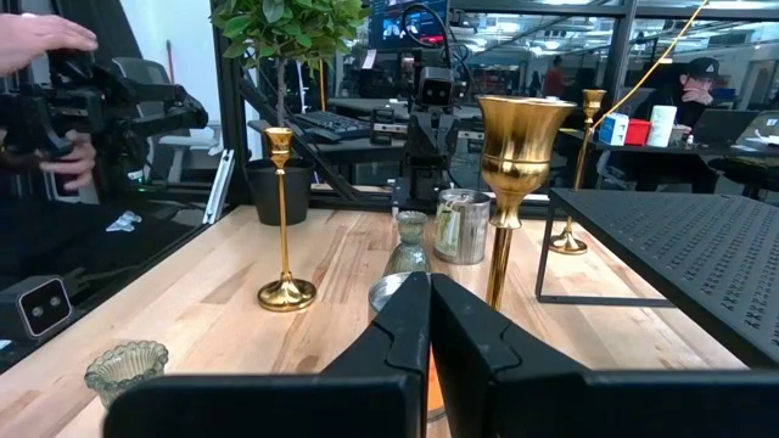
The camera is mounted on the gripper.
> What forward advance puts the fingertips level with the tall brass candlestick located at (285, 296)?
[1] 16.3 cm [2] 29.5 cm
[2] 29.5 cm
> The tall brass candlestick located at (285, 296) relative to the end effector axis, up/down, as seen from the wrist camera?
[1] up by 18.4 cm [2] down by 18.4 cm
[2] down by 18.4 cm
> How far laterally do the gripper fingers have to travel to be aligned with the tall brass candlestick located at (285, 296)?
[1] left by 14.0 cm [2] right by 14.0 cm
[1] left by 14.0 cm
